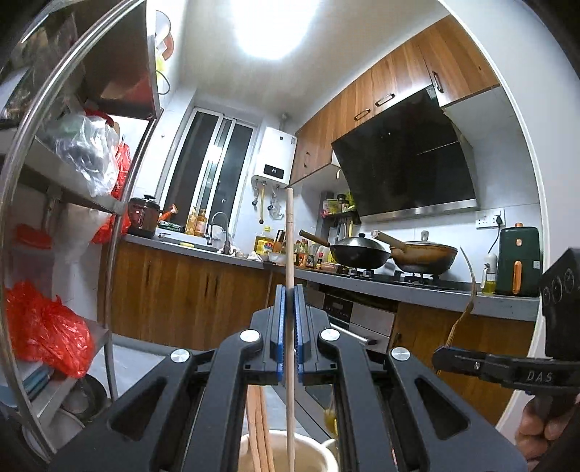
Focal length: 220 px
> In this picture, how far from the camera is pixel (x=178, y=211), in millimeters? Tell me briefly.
The camera sees pixel (x=178, y=211) at a depth of 1948 millimeters.
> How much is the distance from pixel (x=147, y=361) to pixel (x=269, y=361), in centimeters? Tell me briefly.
The real-world distance between pixel (x=147, y=361) and pixel (x=269, y=361) is approximately 153.5 centimeters.
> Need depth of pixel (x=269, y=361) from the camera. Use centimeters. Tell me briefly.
Pixel (x=269, y=361) sits 7.1 centimeters from the camera.
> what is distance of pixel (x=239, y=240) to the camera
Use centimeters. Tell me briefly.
Seen from the camera, pixel (x=239, y=240) lies at a depth of 203.4 centimeters.
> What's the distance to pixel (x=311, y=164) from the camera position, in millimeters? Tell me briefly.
Relative to the camera, pixel (x=311, y=164) sits at a depth of 1754 millimeters.
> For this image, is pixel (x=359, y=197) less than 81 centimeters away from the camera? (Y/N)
N
